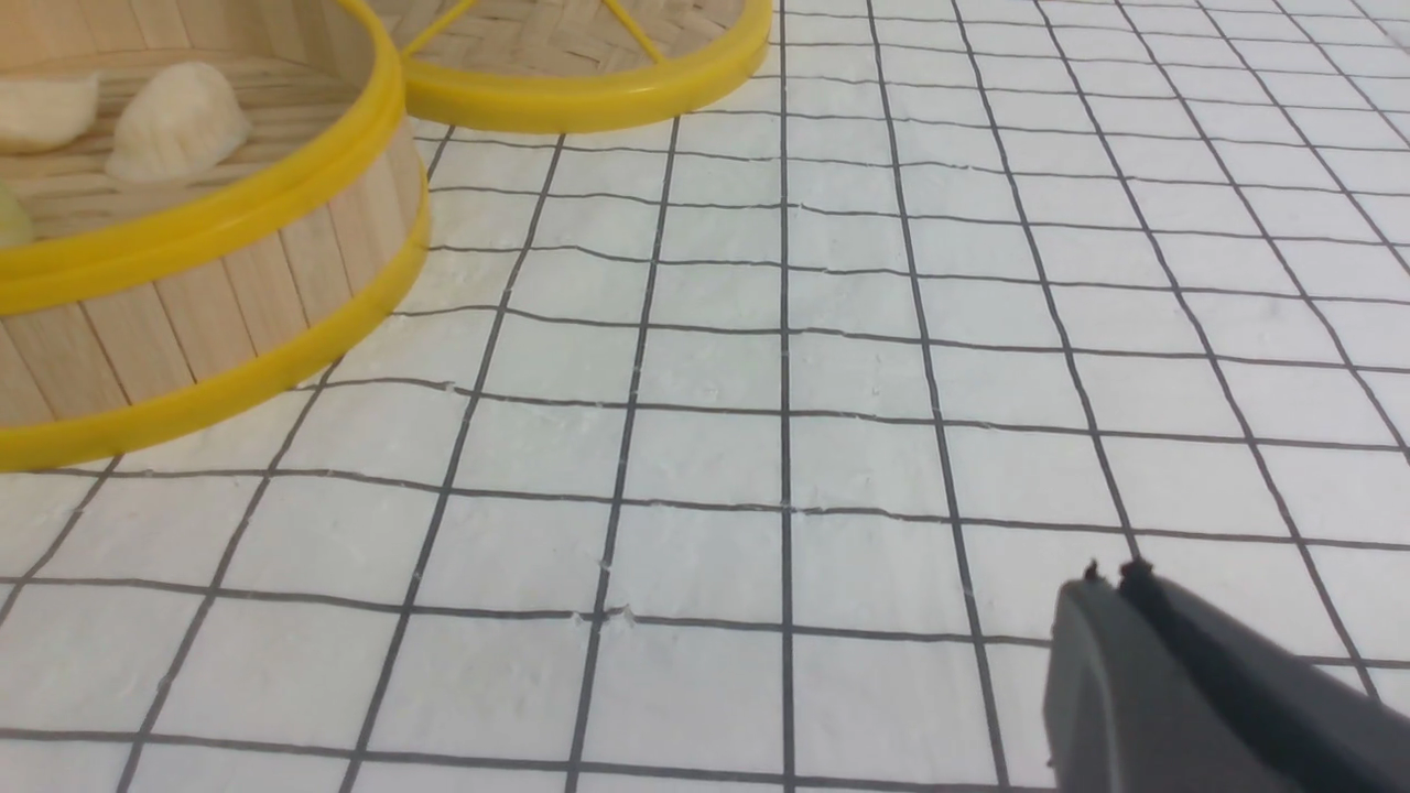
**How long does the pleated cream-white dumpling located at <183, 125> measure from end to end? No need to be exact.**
5cm

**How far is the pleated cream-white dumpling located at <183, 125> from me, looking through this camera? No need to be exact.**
34cm

